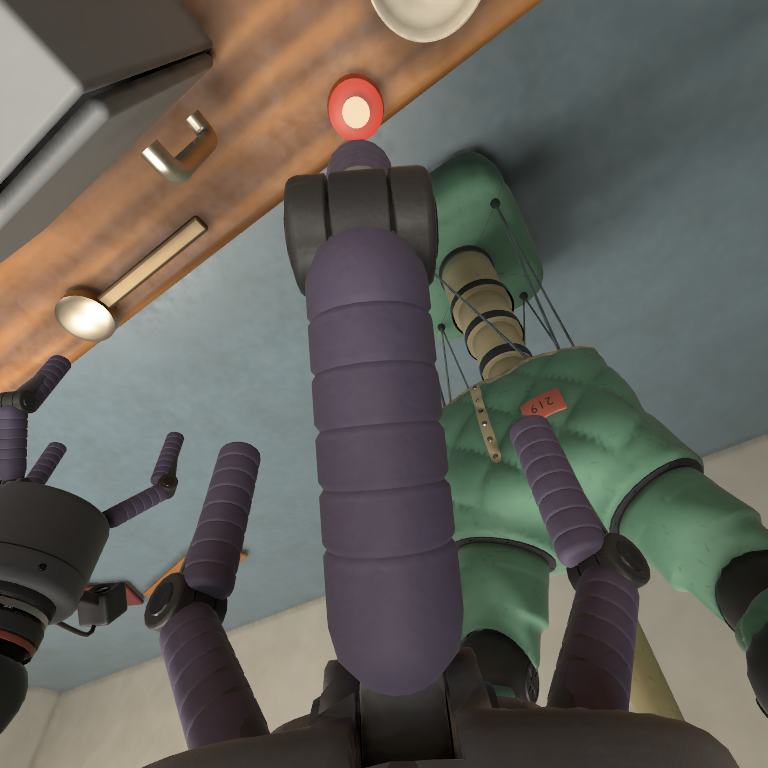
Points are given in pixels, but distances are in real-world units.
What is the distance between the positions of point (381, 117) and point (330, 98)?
0.05 m

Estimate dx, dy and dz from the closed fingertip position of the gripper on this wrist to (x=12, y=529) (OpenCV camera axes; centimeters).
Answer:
(-20.1, 8.2, 10.6)

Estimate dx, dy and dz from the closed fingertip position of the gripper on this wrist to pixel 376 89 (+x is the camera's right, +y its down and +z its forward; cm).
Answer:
(-0.6, -29.3, 30.7)

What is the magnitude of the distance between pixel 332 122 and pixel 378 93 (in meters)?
0.05

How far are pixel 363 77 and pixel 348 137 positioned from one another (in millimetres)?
55

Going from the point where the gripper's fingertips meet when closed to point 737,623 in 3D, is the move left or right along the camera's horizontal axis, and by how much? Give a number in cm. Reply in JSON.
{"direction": "right", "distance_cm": 37.0}

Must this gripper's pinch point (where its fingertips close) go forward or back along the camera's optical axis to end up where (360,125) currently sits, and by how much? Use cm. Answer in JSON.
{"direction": "forward", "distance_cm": 31.8}

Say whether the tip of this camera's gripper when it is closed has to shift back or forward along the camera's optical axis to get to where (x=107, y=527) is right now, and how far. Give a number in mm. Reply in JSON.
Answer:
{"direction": "forward", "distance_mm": 156}

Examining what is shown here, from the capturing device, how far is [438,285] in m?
1.43

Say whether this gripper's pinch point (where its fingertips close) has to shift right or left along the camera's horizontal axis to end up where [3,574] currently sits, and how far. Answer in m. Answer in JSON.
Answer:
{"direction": "left", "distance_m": 0.195}

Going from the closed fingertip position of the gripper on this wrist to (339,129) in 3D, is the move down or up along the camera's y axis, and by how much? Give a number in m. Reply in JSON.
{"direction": "up", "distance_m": 0.264}

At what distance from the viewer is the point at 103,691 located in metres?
4.14

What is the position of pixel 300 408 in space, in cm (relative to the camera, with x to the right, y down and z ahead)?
(-38.9, 11.4, 203.7)

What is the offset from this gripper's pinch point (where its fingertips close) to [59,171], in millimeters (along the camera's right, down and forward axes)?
(-188, -122, 123)

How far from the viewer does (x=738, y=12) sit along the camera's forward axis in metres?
1.17

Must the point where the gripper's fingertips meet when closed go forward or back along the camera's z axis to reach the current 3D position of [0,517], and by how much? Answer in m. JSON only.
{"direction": "forward", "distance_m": 0.108}

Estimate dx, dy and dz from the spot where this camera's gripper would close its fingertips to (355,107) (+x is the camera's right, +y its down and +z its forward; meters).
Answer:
(-0.027, -0.276, 0.307)

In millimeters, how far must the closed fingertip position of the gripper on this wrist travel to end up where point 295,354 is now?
1740

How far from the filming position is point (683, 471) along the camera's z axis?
59.9 cm

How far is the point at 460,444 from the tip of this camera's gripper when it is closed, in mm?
635
